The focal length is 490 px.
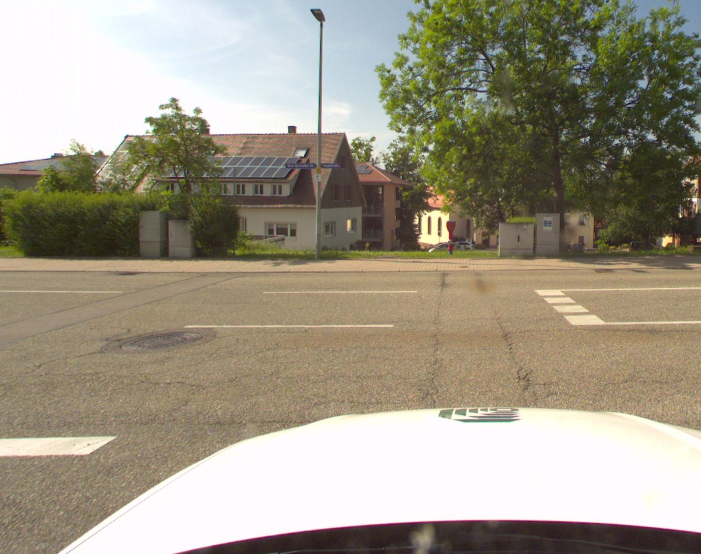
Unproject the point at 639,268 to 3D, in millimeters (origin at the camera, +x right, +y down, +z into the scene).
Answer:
(7922, -147, 12229)

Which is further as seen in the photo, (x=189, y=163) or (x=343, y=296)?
(x=189, y=163)

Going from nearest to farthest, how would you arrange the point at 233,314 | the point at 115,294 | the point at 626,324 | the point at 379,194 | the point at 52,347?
the point at 626,324 → the point at 52,347 → the point at 233,314 → the point at 115,294 → the point at 379,194

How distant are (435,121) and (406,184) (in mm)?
56193

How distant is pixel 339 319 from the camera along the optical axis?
780 cm

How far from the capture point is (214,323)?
8046mm

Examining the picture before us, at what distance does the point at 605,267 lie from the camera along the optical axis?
12.5 metres

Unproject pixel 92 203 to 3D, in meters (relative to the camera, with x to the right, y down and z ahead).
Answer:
(-8.13, -2.50, 18.67)

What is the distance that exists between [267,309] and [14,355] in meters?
3.15

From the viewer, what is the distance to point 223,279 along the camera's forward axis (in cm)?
1327

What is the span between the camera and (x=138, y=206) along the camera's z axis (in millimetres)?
18281

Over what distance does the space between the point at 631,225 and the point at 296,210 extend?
101 feet

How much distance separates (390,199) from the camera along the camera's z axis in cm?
6587

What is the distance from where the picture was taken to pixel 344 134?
144 feet

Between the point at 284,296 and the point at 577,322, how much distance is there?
5648 mm

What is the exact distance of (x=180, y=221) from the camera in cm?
1771

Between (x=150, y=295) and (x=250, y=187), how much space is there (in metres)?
32.4

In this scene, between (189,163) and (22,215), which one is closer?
(189,163)

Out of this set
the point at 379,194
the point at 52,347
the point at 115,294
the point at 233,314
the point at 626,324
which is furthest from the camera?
the point at 379,194

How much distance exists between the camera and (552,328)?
20.8 feet

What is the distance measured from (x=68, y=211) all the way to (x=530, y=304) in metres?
16.5

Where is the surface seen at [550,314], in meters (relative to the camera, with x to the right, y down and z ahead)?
(3.05, 0.60, 7.15)

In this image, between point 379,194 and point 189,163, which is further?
point 379,194
